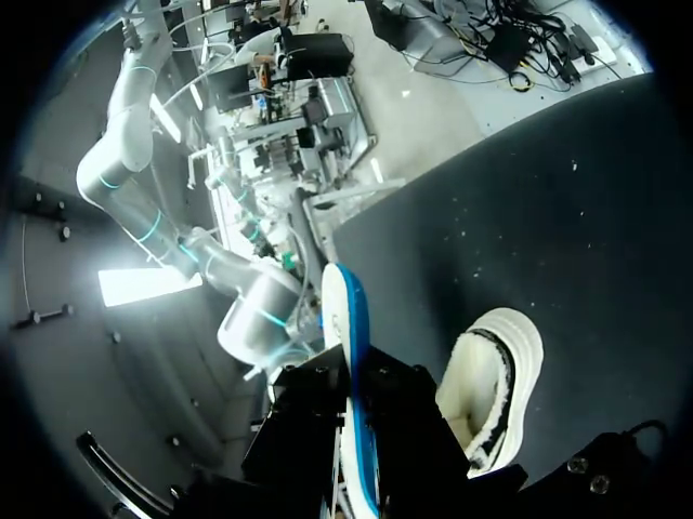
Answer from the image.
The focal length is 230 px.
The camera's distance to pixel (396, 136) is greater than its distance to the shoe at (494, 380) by 120.7 centimetres.
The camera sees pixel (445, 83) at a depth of 78.3 centimetres.
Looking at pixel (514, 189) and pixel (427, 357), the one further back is pixel (427, 357).
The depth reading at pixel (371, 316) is 58.0 centimetres.
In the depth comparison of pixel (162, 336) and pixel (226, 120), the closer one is pixel (162, 336).
